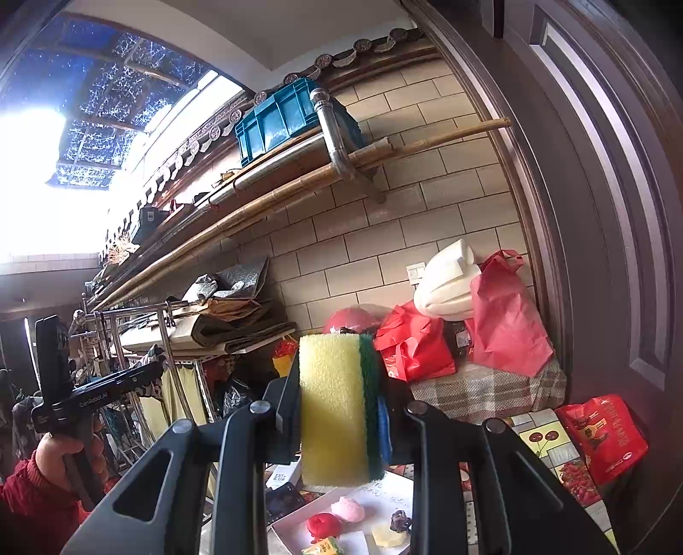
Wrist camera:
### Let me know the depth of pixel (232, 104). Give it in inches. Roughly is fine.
62 in.

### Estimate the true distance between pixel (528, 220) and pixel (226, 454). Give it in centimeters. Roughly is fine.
102 cm.

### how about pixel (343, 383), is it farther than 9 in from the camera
No.

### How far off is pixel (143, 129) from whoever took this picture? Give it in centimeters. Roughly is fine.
213 cm.

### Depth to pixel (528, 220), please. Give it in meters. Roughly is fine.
0.73 m.

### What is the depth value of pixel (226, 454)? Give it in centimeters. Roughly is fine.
6 cm.

